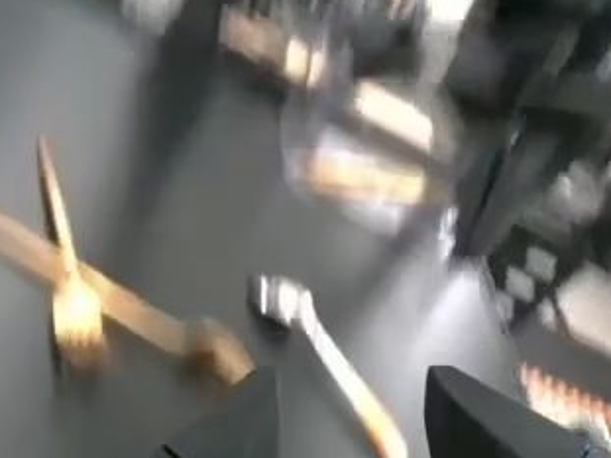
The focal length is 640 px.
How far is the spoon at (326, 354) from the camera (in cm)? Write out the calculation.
Real size ≈ 16.6 cm
Edge pixels: (260, 275), (407, 452)
Size in the image = √((407 − 260)² + (452 − 275)²) = 230 px
Distance from the camera = focal length × real size / size in the image = 640 × 16.6 / 230 = 46.2 cm
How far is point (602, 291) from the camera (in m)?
3.37
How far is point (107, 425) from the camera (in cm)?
32.7
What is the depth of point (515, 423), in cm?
8.2
